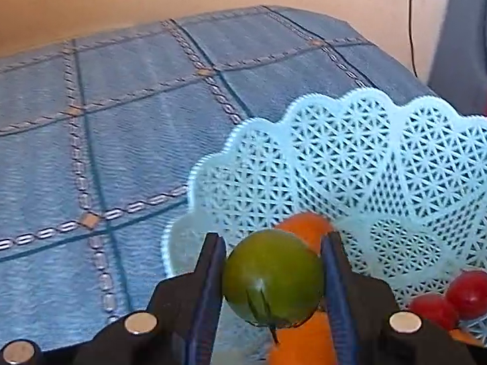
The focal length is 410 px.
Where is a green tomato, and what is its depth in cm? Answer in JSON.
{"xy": [271, 282], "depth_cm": 10.1}
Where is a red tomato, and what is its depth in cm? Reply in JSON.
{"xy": [472, 294], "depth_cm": 18.6}
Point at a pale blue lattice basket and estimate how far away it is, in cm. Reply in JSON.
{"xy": [412, 182], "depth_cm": 25.8}
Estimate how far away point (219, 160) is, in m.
0.224
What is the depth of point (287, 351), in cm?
15.1
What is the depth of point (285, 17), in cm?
50.0
